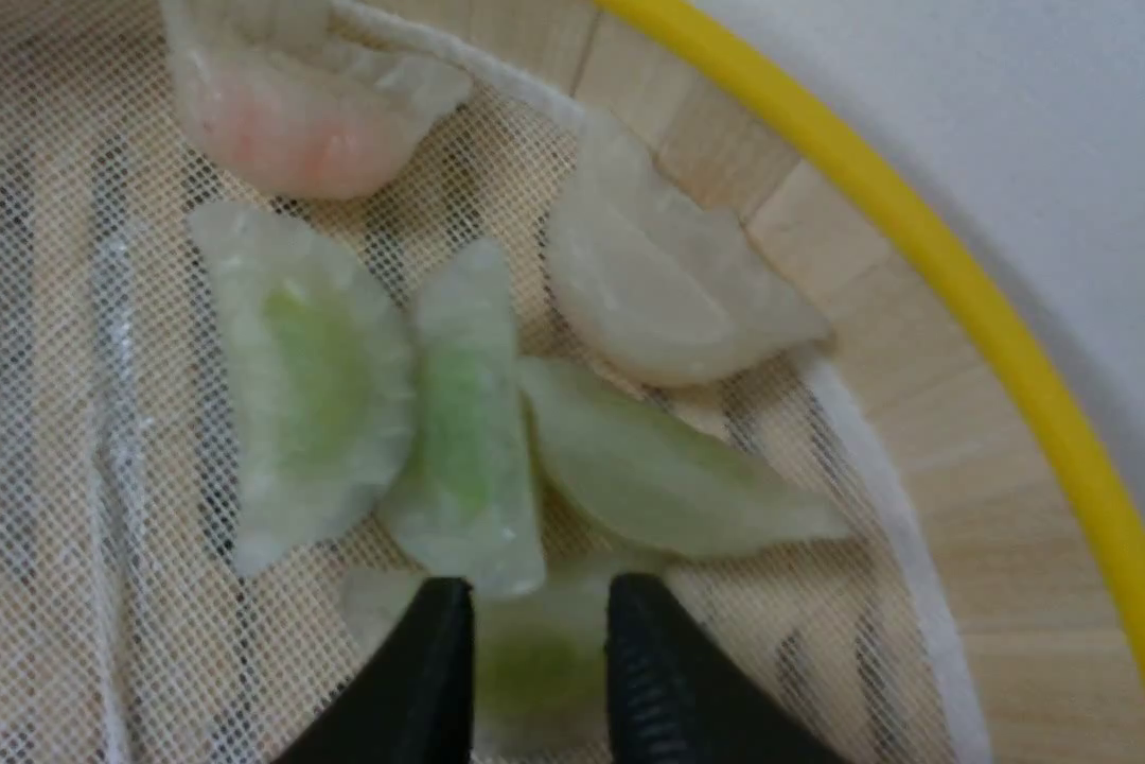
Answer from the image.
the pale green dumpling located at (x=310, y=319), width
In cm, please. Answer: about 2.7 centimetres
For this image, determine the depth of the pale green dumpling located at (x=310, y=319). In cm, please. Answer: about 14.0 centimetres
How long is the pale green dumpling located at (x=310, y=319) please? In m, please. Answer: about 0.048 metres
